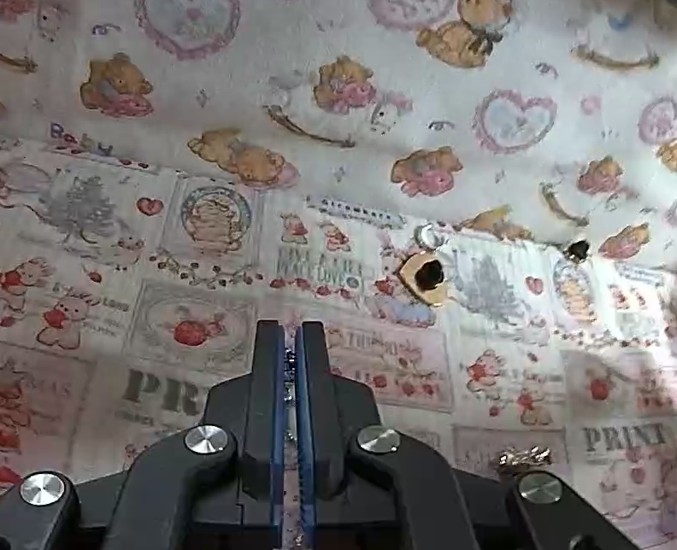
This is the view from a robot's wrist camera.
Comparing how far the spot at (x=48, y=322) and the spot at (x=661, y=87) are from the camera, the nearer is the spot at (x=48, y=322).
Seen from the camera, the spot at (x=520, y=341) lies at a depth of 21.5 centimeters.
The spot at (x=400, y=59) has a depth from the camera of 17.1 centimeters.
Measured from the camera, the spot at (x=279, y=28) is 15.9 centimeters away.
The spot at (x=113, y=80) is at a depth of 17.2 centimeters.
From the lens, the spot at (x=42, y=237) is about 17.0 centimeters away.
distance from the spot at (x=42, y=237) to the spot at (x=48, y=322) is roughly 3.7 centimeters
